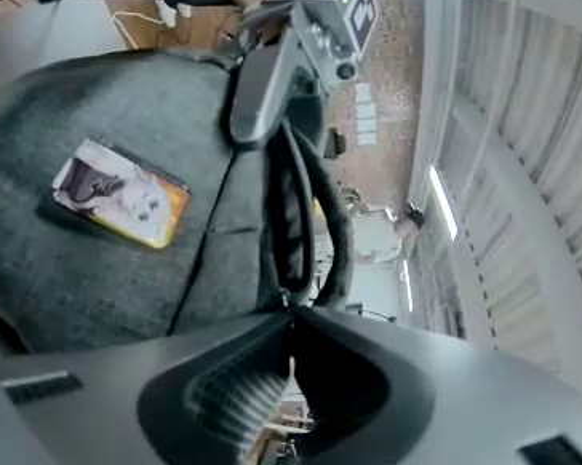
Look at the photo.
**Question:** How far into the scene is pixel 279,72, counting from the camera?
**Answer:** 14.3 cm

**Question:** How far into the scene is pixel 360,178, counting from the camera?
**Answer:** 451.2 cm

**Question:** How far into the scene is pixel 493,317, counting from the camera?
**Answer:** 253.2 cm

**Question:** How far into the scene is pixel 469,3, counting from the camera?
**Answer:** 165.2 cm

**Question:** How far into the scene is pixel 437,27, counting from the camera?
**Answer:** 204.4 cm

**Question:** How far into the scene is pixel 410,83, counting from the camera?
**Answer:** 282.0 cm

